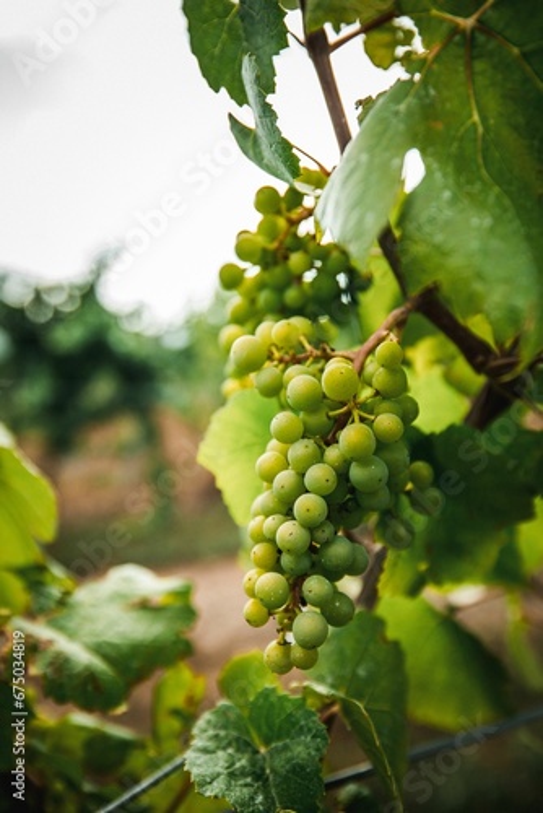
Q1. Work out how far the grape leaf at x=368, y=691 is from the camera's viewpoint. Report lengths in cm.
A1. 41.1 centimetres.

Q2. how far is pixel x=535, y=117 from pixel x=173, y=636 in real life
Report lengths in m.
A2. 0.291 metres.

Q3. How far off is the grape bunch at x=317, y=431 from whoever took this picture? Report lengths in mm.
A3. 358 millimetres.

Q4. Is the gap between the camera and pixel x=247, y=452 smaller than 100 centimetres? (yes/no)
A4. Yes.

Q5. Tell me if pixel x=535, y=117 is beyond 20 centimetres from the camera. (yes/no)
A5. Yes.

